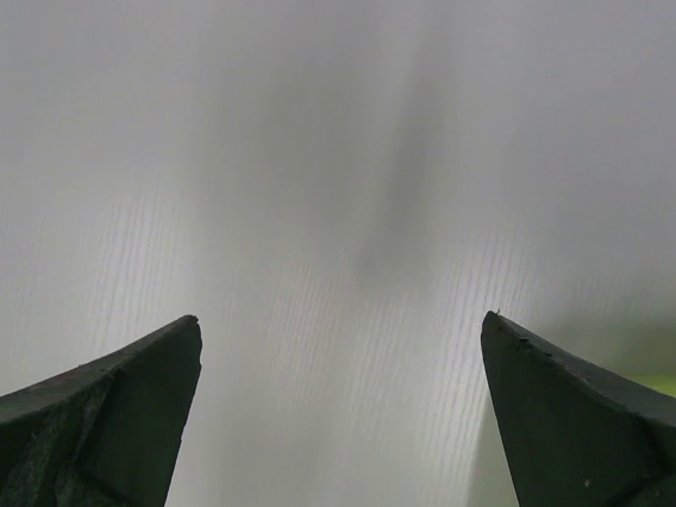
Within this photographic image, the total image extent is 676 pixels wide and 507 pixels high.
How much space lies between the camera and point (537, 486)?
104mm

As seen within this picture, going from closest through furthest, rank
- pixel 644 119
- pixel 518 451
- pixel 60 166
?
pixel 518 451 < pixel 644 119 < pixel 60 166

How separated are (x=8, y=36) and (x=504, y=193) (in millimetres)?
357

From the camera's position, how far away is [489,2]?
288 mm

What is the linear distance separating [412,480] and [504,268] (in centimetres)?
15.7

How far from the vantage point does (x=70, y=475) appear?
0.257ft

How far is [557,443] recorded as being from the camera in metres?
0.094

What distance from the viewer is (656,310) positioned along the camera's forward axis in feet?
0.931

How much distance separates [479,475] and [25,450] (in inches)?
11.95

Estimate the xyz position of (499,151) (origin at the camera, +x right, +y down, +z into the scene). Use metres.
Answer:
(0.102, -0.064, 0.292)

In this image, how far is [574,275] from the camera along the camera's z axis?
0.951ft

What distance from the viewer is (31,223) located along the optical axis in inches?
13.45

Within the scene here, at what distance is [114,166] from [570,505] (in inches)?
13.09

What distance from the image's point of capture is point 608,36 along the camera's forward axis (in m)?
0.279

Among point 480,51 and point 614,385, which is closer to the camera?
point 614,385

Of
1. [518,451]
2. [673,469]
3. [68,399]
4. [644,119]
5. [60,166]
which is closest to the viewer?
[673,469]

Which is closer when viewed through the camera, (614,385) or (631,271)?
(614,385)

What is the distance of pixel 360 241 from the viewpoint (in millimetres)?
308

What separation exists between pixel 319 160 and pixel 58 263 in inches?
8.03

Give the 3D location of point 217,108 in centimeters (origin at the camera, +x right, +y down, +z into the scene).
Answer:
(-8.1, -9.7, 31.6)

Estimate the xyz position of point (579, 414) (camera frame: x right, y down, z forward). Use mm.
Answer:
(46, 31, 86)

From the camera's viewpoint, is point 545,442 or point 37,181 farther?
point 37,181

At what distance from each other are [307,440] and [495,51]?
28.6 cm
